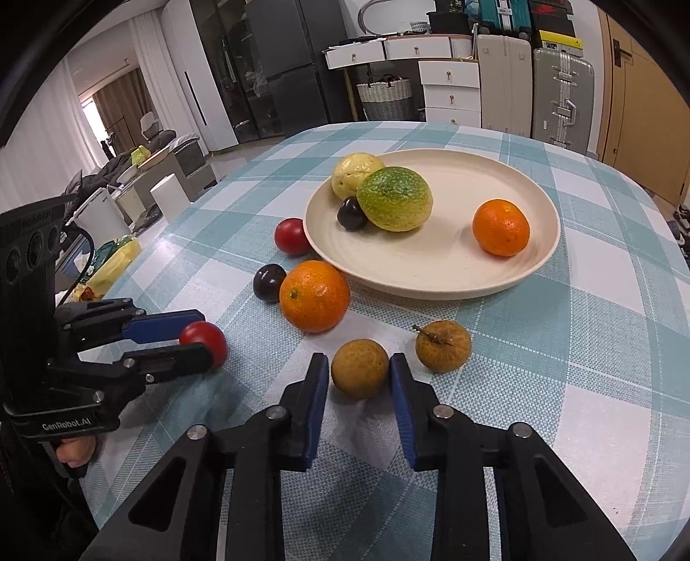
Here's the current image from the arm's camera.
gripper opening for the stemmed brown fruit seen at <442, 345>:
0.03 m
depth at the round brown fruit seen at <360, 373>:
0.11 m
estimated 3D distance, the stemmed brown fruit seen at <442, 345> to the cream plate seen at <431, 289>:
0.03 m
